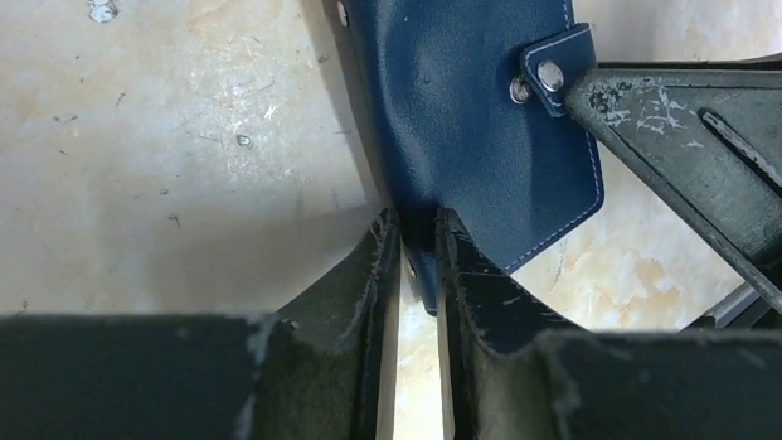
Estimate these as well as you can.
Would pulling the silver stud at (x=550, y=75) to the left bring it closer to the centre of the photo?
Answer: yes
Which side of the frame should the arm head for if it wants to avoid the silver stud: right or left?
Answer: left
